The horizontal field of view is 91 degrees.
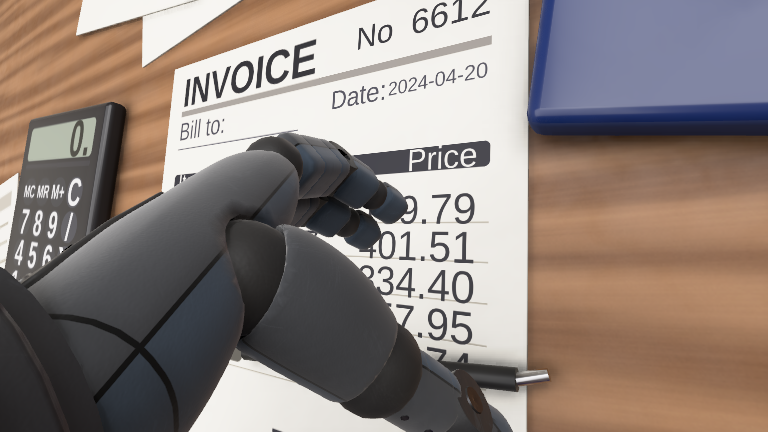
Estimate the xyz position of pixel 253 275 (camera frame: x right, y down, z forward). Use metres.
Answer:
(-0.023, 0.011, 0.068)

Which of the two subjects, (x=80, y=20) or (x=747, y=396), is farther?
(x=80, y=20)

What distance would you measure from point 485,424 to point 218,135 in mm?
448

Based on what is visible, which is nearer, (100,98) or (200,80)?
(200,80)

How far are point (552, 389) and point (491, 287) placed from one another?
7.6 centimetres

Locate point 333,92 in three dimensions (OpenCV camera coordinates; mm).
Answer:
(-50, -122, 373)

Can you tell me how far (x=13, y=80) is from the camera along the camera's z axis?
2.786 feet

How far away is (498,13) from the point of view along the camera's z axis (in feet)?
0.98

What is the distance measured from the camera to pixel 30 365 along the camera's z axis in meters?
0.04

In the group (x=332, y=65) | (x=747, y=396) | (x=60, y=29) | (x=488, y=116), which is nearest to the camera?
(x=747, y=396)

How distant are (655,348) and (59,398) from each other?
27.9cm

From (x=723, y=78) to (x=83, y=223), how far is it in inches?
27.88

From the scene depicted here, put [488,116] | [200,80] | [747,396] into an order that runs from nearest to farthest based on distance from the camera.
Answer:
1. [747,396]
2. [488,116]
3. [200,80]

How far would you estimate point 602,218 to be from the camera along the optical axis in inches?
9.80

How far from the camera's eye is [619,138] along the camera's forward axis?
24.9 cm

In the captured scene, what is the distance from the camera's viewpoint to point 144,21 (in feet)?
1.90

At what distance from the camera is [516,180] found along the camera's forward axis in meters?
0.28

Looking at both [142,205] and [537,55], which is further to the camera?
[537,55]

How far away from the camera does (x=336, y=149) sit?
149 millimetres

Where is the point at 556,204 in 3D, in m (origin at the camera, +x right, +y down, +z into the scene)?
(0.120, -0.008, 0.264)

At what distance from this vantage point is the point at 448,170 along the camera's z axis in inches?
11.94

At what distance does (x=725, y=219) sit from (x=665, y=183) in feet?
0.12

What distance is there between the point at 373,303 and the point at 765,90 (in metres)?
0.23
